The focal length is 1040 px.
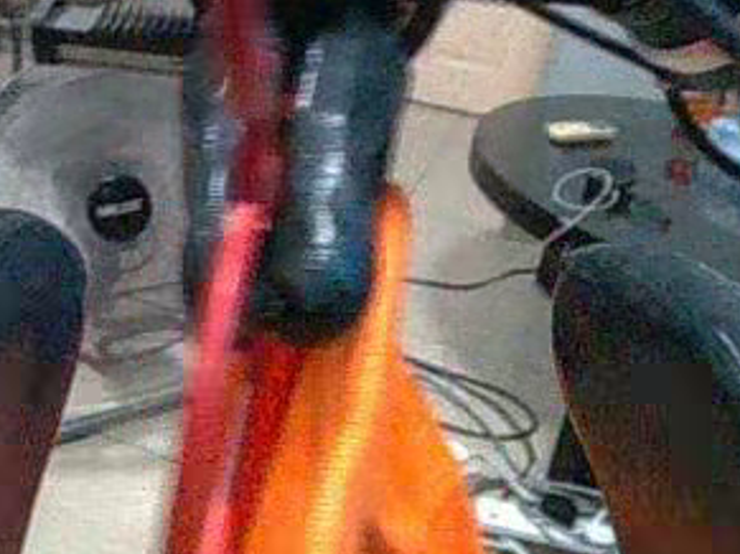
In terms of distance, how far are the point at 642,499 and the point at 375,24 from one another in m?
0.115

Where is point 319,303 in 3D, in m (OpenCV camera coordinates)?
(-0.008, 0.004, 0.150)

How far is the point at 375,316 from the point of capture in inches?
6.51

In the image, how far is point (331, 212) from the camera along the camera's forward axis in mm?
158

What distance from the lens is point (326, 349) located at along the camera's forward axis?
0.157 metres

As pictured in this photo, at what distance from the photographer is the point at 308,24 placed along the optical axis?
0.193 metres

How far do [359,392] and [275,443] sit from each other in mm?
14

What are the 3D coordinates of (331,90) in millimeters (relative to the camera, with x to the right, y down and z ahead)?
(-6, -31, 171)

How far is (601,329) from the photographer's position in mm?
100

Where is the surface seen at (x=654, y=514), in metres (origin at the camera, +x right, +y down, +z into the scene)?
(0.023, 0.019, 0.092)

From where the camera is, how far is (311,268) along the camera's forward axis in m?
0.150

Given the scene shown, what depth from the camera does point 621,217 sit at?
4.311 feet

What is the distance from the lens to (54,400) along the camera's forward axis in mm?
95

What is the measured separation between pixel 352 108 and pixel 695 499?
0.330ft

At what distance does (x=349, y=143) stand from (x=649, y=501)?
3.44 inches

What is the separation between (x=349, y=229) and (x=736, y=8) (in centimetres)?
20.2

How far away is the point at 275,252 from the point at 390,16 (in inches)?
2.47

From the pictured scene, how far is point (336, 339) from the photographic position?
15.5 centimetres
